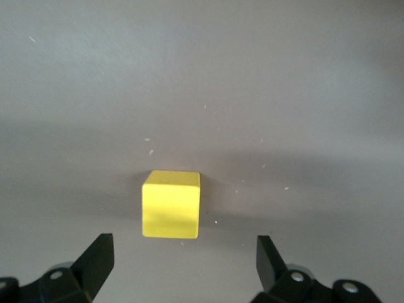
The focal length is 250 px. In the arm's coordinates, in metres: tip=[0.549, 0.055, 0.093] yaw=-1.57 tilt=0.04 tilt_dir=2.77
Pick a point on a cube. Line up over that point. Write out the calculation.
Cube: pixel (172, 204)
Where the gripper would land: (190, 218)
Gap right in the image ~ -0.015 m
Gap up in the image ~ 0.012 m
Image right, in the arm's axes = (cos(yaw), sin(yaw)) = (cos(-1.57), sin(-1.57)) = (0.001, -1.000)
Image up, in the arm's axes = (-sin(yaw), cos(yaw)) = (1.000, 0.001)
Move = gap right * image right + gap up * image up = -0.015 * (0.001, -1.000) + 0.012 * (1.000, 0.001) = (0.012, 0.015) m
Target = tip + move = (0.549, 0.055) + (0.012, 0.015) = (0.561, 0.070) m
Length of the move = sqrt(0.012**2 + 0.015**2) = 0.019 m
Lined up already (within 0.02 m)? 0.019 < 0.02, so yes
